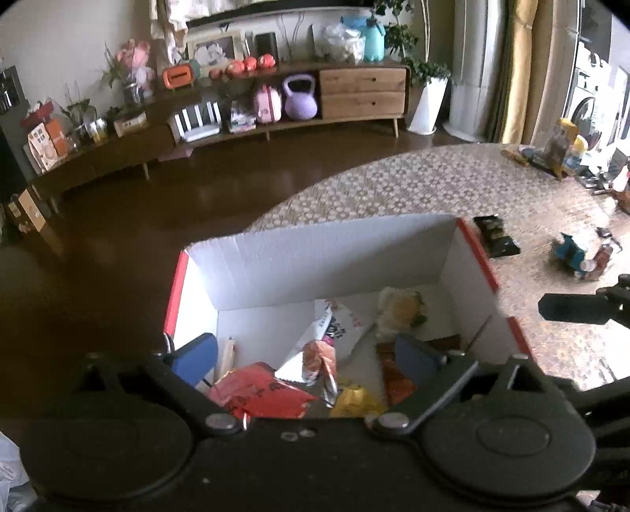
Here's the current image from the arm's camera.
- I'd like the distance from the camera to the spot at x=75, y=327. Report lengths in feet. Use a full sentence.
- The spot at x=75, y=327 has a depth from the camera of 3.1 feet.
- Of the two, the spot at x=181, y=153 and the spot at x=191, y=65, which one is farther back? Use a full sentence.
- In this photo, of the spot at x=181, y=153 and the spot at x=191, y=65, the more distant one is the spot at x=181, y=153.
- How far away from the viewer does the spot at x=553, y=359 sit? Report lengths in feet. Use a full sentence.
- The spot at x=553, y=359 has a depth from the camera of 0.8 feet.
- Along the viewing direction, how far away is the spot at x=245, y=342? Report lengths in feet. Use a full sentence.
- Seen from the camera, the spot at x=245, y=342 lies at a depth of 1.0 feet.
